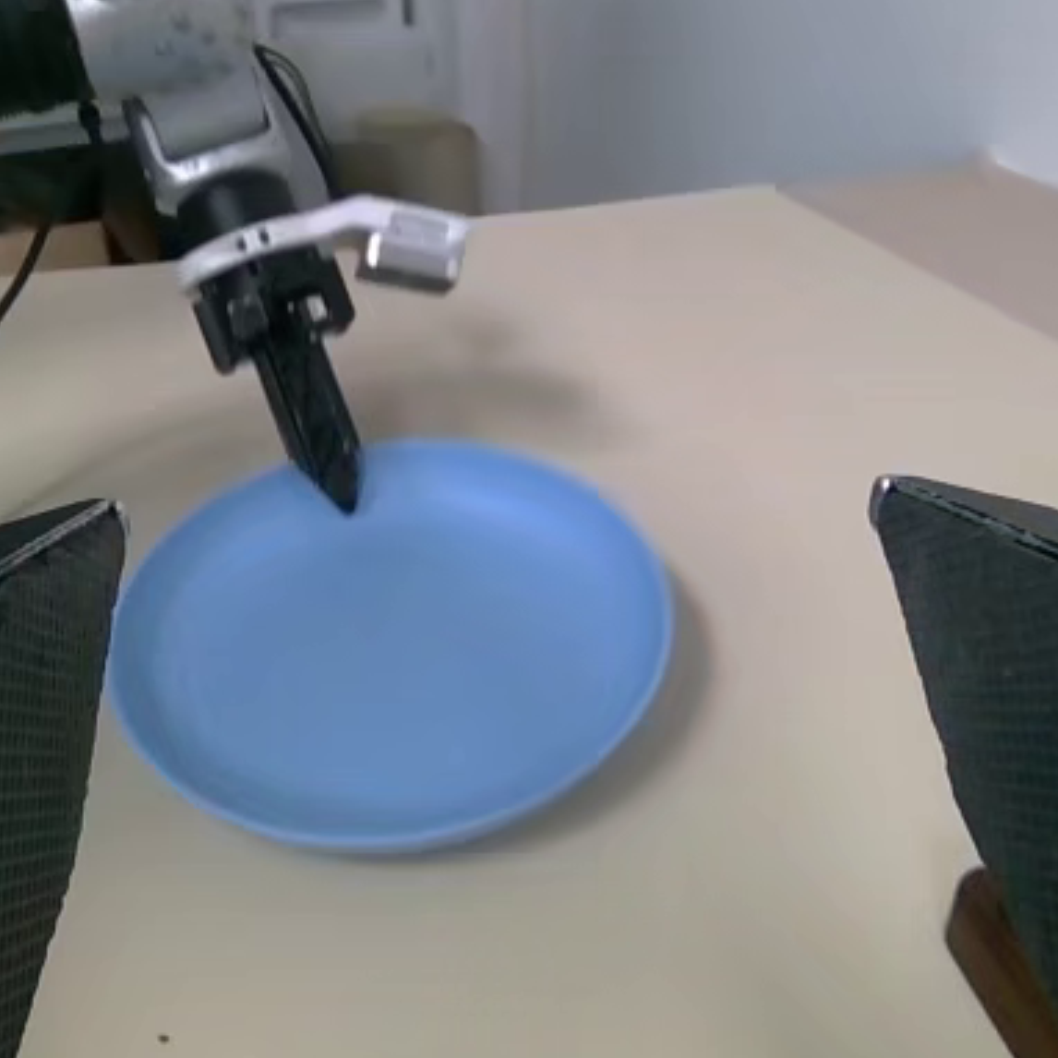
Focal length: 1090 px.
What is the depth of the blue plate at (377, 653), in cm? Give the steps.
Actual span ≈ 18.6 cm
Edge pixels: (121, 714), (665, 585)
Span in pixels = √((665 − 121)² + (714 − 585)²) = 559 px
Distance = focal length × actual span / span in pixels = 1090 × 18.6 / 559 = 36.3 cm
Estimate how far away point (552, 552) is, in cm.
41.5
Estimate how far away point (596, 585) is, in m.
0.395
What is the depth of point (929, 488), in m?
0.095
